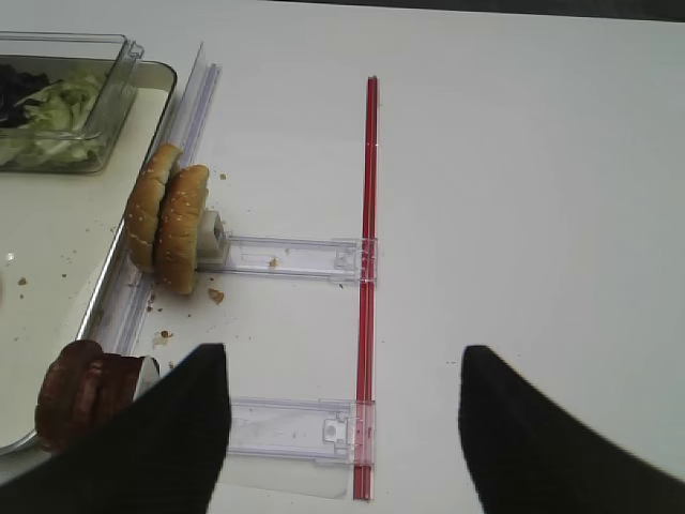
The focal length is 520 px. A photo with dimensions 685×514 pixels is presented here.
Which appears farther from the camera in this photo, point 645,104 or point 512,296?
point 645,104

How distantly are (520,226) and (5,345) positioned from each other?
1.274 feet

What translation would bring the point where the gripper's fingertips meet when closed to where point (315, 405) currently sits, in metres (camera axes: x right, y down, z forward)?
(-0.019, 0.073, 0.218)

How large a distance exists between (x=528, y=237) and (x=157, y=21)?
18.04 inches

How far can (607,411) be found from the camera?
13.47 inches

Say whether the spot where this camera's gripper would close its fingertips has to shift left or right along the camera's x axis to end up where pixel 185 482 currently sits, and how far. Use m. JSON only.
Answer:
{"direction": "left", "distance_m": 0.028}

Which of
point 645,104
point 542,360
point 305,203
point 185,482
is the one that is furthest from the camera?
point 645,104

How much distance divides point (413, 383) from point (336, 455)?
6.8 cm

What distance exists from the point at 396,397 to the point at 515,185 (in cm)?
22.2

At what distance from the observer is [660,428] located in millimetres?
337

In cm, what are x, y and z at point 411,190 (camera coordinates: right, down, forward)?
(5.7, -4.4, 45.1)

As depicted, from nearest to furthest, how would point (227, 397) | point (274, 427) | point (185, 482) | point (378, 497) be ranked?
point (185, 482) < point (227, 397) < point (378, 497) < point (274, 427)

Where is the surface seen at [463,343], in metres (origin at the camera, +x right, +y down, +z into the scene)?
(0.083, 0.072, 0.367)

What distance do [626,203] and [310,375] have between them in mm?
306

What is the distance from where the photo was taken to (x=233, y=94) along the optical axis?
1.696 feet

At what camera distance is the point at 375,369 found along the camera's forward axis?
0.353m

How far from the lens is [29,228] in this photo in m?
0.411

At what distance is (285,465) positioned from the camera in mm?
316

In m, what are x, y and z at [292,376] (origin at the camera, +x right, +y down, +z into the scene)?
(-0.035, 0.090, 0.348)

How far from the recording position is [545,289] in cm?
39.6

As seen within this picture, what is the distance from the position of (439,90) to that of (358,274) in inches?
9.43

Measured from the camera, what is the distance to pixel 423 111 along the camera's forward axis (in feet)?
1.681

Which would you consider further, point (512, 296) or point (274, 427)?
point (512, 296)

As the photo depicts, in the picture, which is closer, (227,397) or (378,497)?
(227,397)

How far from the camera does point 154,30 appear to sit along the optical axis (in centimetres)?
57.5

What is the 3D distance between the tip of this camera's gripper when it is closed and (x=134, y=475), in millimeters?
56

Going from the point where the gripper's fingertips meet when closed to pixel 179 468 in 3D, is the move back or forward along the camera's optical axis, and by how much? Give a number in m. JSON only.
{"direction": "back", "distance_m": 0.029}
